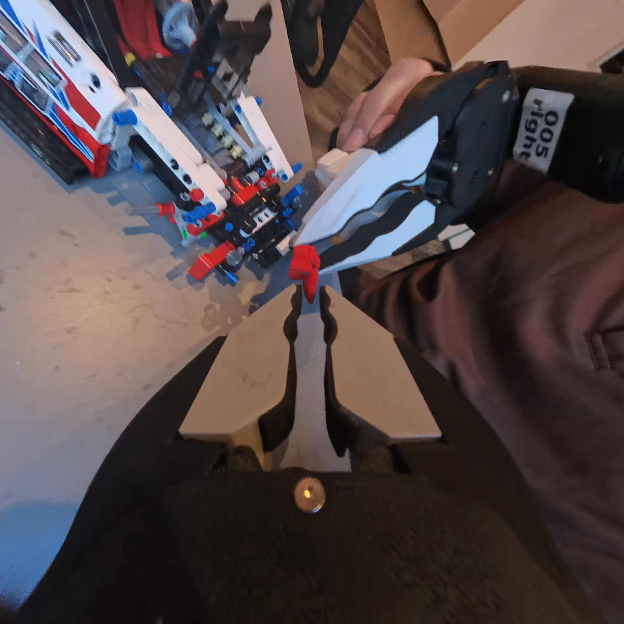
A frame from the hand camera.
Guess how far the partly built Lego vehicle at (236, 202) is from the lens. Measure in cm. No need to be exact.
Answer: 17 centimetres, roughly.
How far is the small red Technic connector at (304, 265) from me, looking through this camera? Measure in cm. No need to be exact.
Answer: Depth: 14 centimetres.
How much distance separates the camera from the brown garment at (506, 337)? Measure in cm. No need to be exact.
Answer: The depth is 23 centimetres.
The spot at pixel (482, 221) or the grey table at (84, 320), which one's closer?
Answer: It looks like the grey table at (84, 320) is nearer.
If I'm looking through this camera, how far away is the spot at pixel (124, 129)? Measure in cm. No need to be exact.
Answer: About 13 centimetres from the camera.
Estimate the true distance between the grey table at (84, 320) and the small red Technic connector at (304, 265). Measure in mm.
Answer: ~109 millimetres
